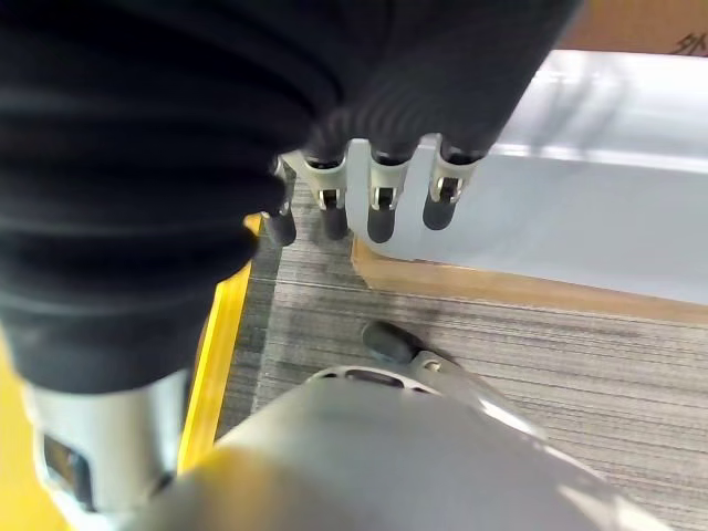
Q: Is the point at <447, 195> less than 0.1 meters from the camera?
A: no
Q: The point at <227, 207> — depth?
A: 0.060 meters
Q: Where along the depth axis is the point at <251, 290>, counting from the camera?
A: 0.644 meters
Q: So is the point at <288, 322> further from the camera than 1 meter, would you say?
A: no
